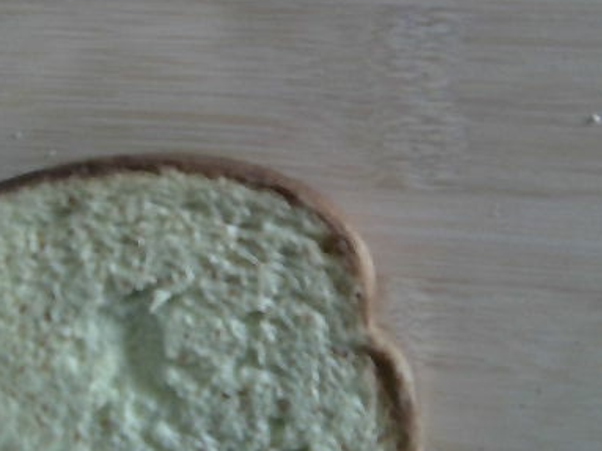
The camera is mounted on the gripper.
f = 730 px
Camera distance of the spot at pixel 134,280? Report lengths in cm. 14.7 cm
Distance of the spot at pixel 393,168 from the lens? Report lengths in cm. 15.7 cm
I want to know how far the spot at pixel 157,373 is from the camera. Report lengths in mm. 149 mm
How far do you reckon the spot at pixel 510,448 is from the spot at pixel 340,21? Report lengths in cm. 10.0 cm
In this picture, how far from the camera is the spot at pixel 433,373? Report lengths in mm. 163 mm
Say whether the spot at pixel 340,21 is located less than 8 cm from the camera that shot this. no
